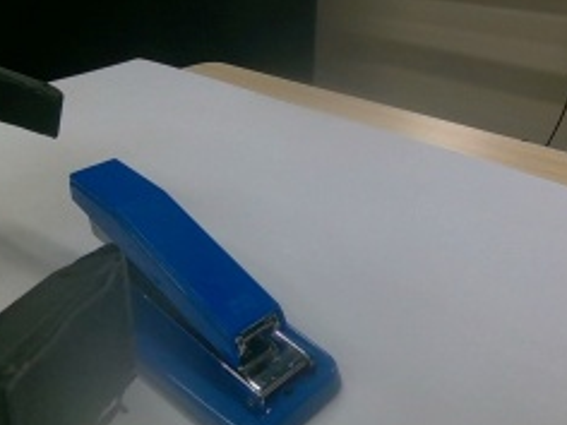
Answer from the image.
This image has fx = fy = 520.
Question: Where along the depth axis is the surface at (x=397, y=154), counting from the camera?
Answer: 36.5 cm.

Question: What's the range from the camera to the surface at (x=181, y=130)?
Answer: 41.8 cm.

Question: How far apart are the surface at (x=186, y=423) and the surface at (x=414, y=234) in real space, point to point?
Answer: 15.5 cm.

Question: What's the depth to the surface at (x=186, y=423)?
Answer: 18.3 cm.

